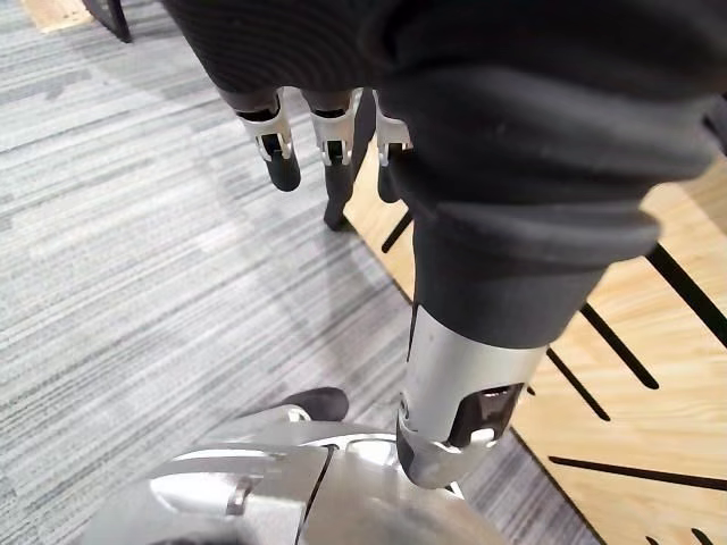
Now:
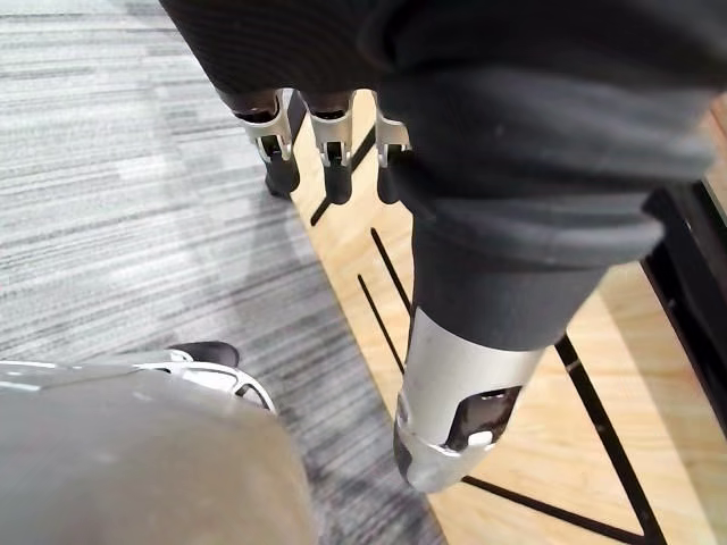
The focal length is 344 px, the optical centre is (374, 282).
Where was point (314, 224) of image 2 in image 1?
[386, 251]
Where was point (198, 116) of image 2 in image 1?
[251, 176]
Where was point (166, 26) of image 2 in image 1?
[201, 101]
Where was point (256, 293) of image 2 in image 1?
[344, 328]
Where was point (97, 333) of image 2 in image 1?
[220, 398]
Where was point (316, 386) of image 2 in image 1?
hidden
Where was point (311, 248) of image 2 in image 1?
[383, 272]
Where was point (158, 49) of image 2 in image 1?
[200, 124]
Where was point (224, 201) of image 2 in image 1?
[293, 249]
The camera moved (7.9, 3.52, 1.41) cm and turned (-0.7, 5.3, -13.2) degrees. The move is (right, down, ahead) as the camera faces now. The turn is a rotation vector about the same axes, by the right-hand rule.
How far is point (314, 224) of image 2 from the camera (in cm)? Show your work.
Match in image 1: (386, 251)
Lens distortion: small
Corrected for the turn = (386, 251) rotated by (0.7, -5.3, 13.2) degrees = (362, 247)
Disparity in x = 362 - 314 = 48 px
Pixels from centre = 362 - 374 = -12 px
Depth = (focal length * move right - pixels from centre * move ahead) / disparity = (344 * 7.9 - (-12) * 1.41) / 48 = (2717.6 - (-16.92)) / 48 = 2734.52 / 48 = 57.0 cm
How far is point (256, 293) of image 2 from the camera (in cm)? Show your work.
Match in image 1: (344, 328)
Lens distortion: small
Corrected for the turn = (344, 328) rotated by (0.7, -5.3, 13.2) degrees = (303, 313)
Disparity in x = 303 - 256 = 47 px
Pixels from centre = 303 - 374 = -71 px
Depth = (focal length * move right - pixels from centre * move ahead) / disparity = (344 * 7.9 - (-71) * 1.41) / 47 = (2717.6 - (-100.11)) / 47 = 2817.71 / 47 = 60.0 cm
